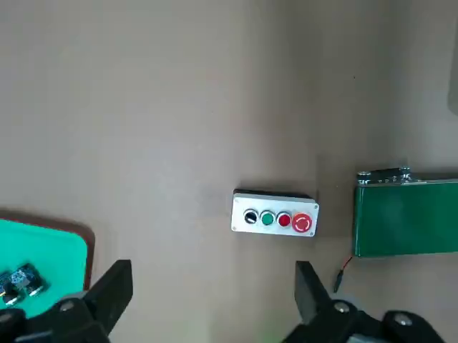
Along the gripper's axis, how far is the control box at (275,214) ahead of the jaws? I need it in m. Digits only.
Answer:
0.388
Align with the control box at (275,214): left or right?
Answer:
right
